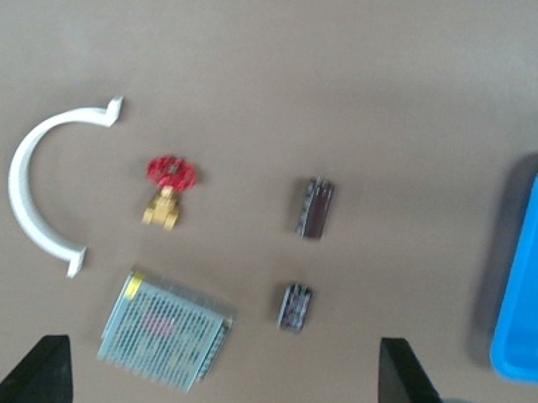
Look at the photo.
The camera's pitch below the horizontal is 75 degrees.
